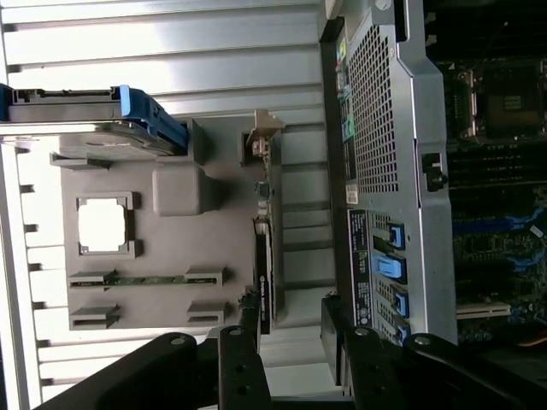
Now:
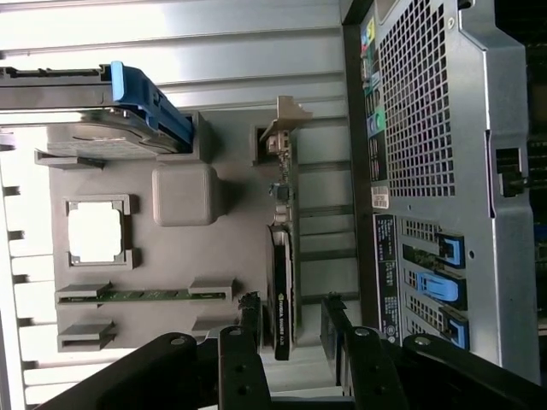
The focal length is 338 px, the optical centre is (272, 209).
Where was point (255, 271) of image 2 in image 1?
[244, 260]
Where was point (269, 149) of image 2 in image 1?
[253, 152]
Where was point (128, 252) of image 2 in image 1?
[131, 243]
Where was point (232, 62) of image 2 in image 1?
[223, 74]
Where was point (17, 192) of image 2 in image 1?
[32, 190]
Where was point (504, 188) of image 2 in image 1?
[428, 184]
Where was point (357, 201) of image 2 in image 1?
[333, 197]
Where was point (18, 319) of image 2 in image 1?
[33, 303]
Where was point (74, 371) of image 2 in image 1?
[83, 350]
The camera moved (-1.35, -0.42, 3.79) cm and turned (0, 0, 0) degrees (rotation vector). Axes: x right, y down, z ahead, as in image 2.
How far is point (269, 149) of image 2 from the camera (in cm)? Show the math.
Match in image 1: (253, 152)
Lens distortion: small
Without the rotation = (253, 152) rotated by (0, 0, 0) degrees = (253, 152)
Parallax in x = 253 - 269 = -16 px
Pixels from centre = 253 - 272 = -19 px
Depth = (focal length × move right - pixels from centre × move ahead) / parallax = (338 × (-1.35) - (-19) × 3.79) / (-16) = (-456.3 - (-72.01)) / (-16) = -384.29 / (-16) = 24.0 cm
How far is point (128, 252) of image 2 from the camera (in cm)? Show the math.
Match in image 1: (131, 243)
Lens distortion: small
Without the rotation = (131, 243) rotated by (0, 0, 0) degrees = (131, 243)
Parallax in y = 243 - 252 = -9 px, too small to triangulate
Depth by eye ≈ 28.5 cm
